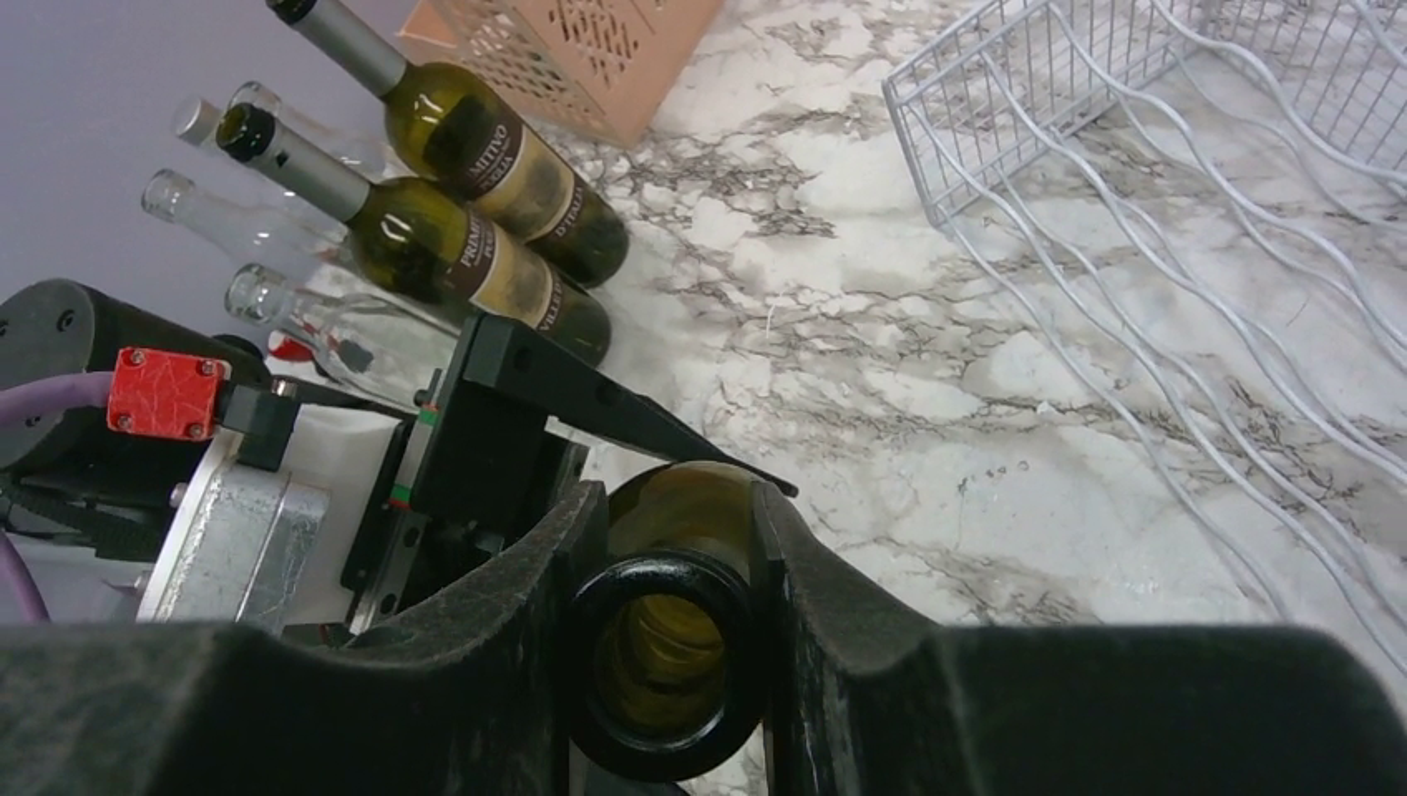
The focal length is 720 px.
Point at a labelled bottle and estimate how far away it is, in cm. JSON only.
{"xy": [256, 232], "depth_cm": 49.8}
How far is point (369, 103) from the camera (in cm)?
80.0
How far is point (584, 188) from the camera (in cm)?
54.1
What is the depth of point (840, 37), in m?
0.57
